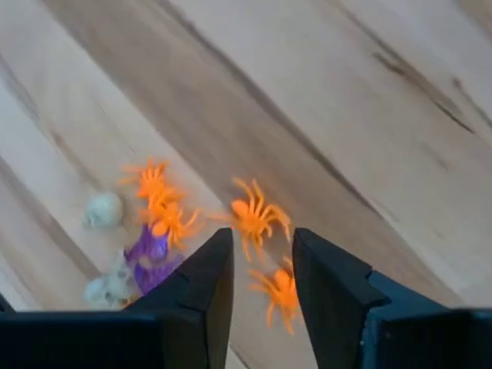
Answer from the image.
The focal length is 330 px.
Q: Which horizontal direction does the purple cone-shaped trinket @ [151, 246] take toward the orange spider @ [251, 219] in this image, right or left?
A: right
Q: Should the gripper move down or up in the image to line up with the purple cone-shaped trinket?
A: down
